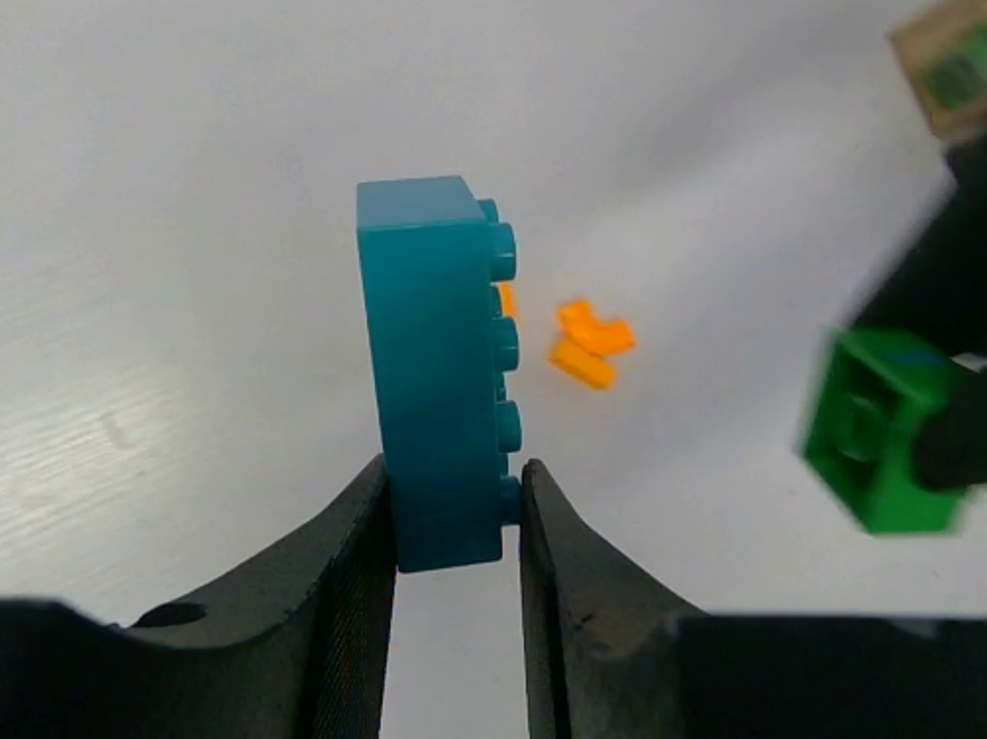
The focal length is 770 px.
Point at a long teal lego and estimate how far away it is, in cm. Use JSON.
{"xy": [434, 365], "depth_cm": 12.1}
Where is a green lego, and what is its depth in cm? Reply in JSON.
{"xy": [874, 430], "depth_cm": 14.6}
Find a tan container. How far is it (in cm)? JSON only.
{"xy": [964, 51], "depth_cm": 44.2}
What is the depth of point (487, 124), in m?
0.387
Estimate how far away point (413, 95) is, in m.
0.377
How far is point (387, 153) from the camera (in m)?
0.370
